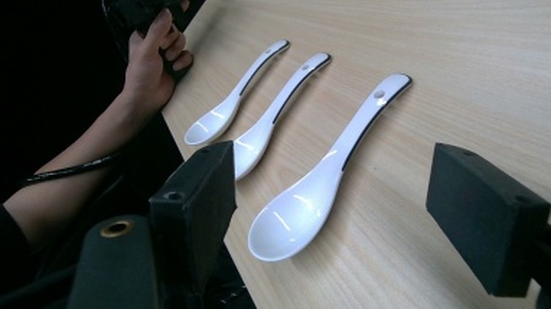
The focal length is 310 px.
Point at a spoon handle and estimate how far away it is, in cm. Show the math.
Position in the image: (395, 84)
Edge pixels: (330, 166), (401, 75)
Size in the image = √((401 - 330)² + (166 - 75)²) = 115 px
Real size ≈ 6.8 cm
Depth = focal length × real size / size in the image = 310 × 6.8 / 115 = 18.3 cm
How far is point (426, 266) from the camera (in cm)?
13.6
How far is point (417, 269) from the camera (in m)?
0.14
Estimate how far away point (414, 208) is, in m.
0.15
